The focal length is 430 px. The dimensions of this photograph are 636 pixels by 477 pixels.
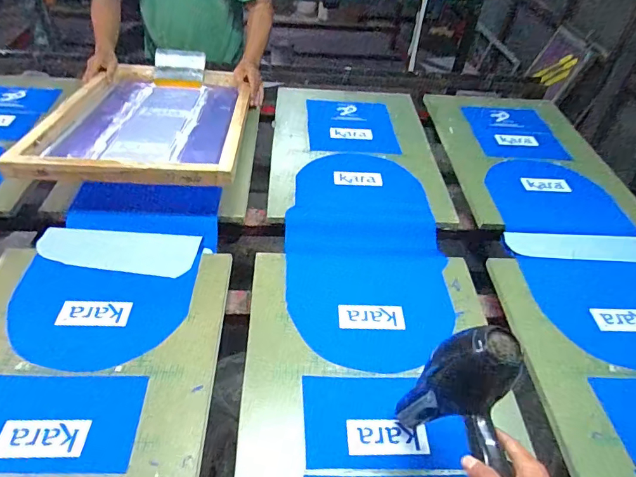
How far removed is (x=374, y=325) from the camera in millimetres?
785

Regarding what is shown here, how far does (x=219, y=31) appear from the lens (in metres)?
1.412

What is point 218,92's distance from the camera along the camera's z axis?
1301mm

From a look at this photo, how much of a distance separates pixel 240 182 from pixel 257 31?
0.596m

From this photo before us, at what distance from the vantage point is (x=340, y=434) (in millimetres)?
645

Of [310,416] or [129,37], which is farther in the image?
[129,37]

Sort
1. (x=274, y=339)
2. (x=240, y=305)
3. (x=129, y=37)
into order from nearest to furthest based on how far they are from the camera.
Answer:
(x=274, y=339), (x=240, y=305), (x=129, y=37)

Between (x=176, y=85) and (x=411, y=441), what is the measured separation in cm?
118.6

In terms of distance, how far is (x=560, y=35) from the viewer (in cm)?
230.8

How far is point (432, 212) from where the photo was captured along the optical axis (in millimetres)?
1005

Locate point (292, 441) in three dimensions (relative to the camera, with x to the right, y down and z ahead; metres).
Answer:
(-0.039, 0.300, 0.634)

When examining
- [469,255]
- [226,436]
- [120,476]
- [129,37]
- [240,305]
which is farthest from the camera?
[129,37]

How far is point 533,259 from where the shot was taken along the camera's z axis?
0.935 metres

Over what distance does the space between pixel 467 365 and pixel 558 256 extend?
0.557 metres

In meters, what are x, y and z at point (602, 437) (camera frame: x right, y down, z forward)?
(0.433, 0.304, 0.652)

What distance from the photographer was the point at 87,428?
63.0cm

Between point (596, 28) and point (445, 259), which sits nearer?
point (445, 259)

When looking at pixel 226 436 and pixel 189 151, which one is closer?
pixel 226 436

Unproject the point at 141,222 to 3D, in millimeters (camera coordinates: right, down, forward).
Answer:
(-389, -36, 941)

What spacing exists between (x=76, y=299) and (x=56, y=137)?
423 millimetres

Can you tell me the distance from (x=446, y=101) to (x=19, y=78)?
56.72 inches

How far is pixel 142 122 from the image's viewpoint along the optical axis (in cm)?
111.1

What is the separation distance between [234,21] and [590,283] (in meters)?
1.284
